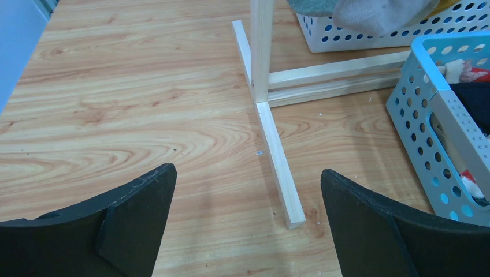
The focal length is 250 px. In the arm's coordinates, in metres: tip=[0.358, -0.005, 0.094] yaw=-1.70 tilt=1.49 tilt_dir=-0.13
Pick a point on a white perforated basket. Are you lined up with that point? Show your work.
White perforated basket: pixel (465, 17)
Going straight down, the gripper lands at: (252, 216)
Offset right in the image ≈ 0.257 m
Offset up in the image ≈ 0.229 m
Image right, in the arm's axes = (cos(yaw), sin(yaw)) = (cos(-1.70), sin(-1.70)) = (-0.129, -0.992)
Image up, in the arm's axes = (-sin(yaw), cos(yaw)) = (0.992, -0.129)
Move = offset right × image right + offset up × image up = 0.257 × (-0.129, -0.992) + 0.229 × (0.992, -0.129) = (0.194, -0.284) m
Target = tip + move = (0.358, -0.005) + (0.194, -0.284) = (0.552, -0.289) m
Length of the move = √(0.194² + (-0.284)²) = 0.344 m
Lined up (within 0.02 m)? 0.344 ≥ 0.02, so no
